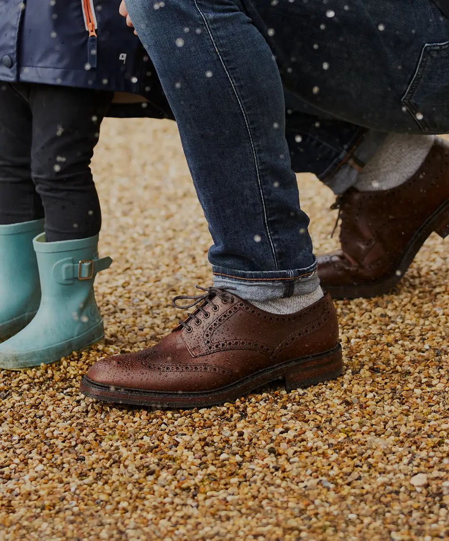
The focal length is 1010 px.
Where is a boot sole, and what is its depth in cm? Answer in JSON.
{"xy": [231, 391], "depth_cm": 113.2}
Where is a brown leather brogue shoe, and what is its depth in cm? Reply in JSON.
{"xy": [223, 354], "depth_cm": 112.4}
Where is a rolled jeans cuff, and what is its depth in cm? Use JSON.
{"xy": [267, 282], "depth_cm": 111.4}
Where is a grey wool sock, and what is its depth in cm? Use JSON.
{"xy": [394, 162], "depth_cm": 138.0}
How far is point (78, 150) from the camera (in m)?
1.220
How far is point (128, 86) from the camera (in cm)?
121.0
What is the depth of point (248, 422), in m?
1.100
